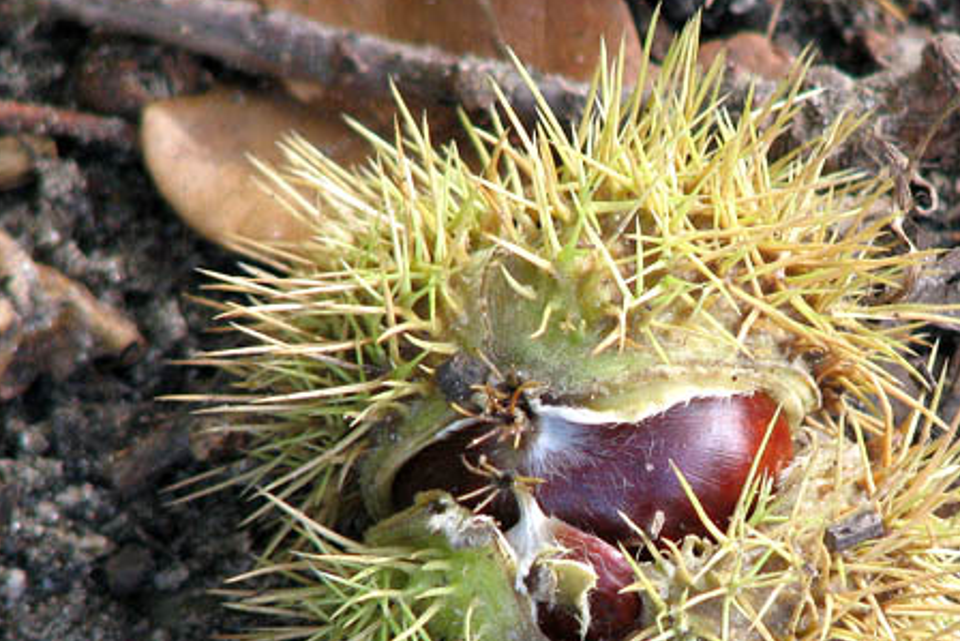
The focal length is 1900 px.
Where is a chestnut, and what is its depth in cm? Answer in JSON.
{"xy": [611, 466], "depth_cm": 15.2}
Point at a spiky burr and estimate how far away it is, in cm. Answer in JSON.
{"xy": [611, 485], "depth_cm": 15.2}
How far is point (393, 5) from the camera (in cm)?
18.8
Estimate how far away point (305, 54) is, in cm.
18.4
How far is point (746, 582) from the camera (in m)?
0.147
